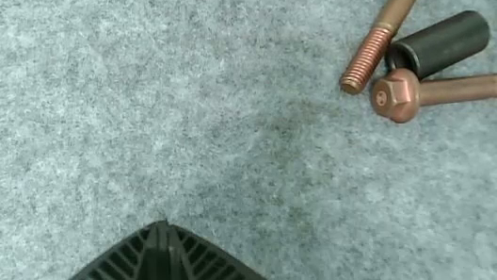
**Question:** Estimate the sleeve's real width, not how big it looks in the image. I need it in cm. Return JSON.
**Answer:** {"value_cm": 1.7}

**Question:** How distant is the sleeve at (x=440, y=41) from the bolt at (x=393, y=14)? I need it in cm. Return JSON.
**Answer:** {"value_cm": 2.2}

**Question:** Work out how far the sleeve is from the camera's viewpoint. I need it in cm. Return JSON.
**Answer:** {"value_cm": 16.2}

